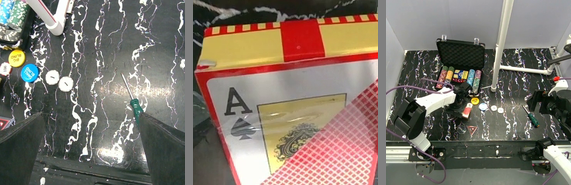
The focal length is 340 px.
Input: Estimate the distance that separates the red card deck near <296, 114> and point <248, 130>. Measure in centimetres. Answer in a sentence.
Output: The direct distance between the red card deck near <296, 114> and point <248, 130> works out to 1.9 cm.
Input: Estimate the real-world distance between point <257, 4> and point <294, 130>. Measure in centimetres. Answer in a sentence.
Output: The vector from point <257, 4> to point <294, 130> has a length of 4.8 cm.
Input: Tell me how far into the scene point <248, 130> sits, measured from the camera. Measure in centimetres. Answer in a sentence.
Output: From the viewpoint of this photo, point <248, 130> is 12.4 cm away.
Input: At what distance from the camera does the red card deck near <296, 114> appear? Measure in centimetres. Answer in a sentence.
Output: The red card deck near <296, 114> appears at a camera distance of 12.0 cm.
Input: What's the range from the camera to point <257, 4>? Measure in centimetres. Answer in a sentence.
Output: Relative to the camera, point <257, 4> sits at a depth of 11.8 cm.
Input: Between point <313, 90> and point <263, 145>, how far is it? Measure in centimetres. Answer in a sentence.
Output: The 3D distance between point <263, 145> and point <313, 90> comes to 3.3 cm.
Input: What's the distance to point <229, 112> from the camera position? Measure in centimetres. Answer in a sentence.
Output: The camera sees point <229, 112> at a depth of 11.7 cm.
